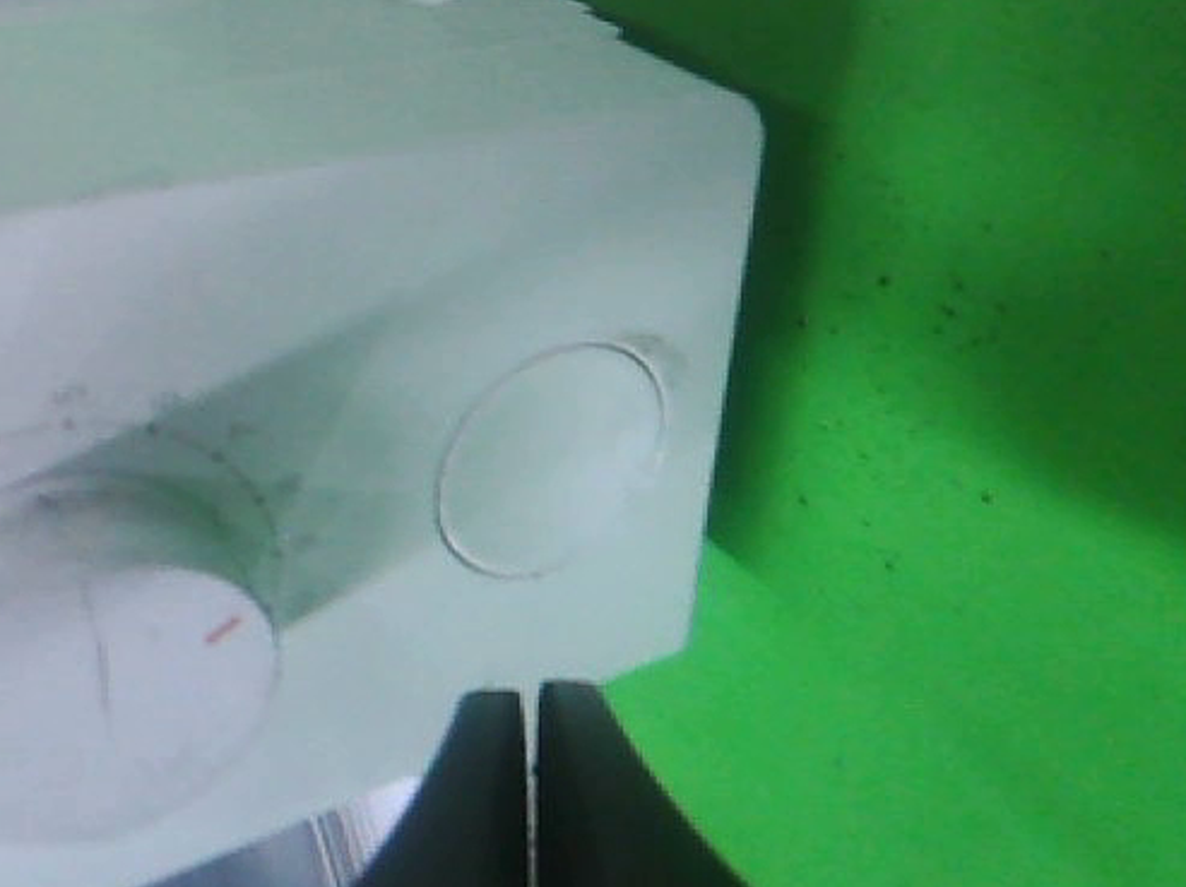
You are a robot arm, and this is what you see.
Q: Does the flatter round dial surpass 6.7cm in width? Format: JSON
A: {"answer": false}
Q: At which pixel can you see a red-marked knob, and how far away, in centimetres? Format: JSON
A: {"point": [68, 652], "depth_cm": 11.2}
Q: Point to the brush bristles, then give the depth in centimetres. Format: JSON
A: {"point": null, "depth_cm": null}
